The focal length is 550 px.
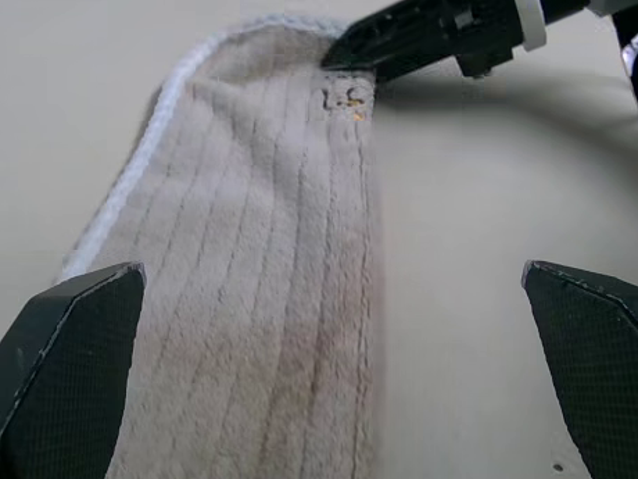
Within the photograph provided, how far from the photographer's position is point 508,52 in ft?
0.949

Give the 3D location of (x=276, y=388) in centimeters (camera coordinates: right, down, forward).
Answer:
(-1.3, 4.5, 16.6)

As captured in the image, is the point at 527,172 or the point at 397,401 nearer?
the point at 397,401

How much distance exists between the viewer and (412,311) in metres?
0.198

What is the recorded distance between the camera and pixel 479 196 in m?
0.255

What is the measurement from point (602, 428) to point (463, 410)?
0.095 metres

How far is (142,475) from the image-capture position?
141 mm

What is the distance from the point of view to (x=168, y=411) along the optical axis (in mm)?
155

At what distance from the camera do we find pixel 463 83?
0.335 m

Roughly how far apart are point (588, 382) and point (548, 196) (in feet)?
0.641

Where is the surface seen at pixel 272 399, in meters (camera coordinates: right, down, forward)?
(-0.014, 0.047, 0.163)

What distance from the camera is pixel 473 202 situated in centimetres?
25.1

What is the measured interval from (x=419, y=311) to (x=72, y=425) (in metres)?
0.147

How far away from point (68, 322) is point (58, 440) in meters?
0.014

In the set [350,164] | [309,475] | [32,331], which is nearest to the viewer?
[32,331]

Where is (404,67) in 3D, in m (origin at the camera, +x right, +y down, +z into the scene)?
(0.046, -0.094, 0.300)

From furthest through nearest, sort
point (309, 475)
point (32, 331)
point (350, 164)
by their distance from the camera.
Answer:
point (350, 164), point (309, 475), point (32, 331)

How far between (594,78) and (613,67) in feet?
0.095

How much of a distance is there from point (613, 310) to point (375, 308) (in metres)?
0.122

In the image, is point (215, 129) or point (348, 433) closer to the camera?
point (348, 433)

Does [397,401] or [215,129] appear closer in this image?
[397,401]

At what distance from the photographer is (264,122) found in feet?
0.895

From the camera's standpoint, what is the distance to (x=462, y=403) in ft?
0.569
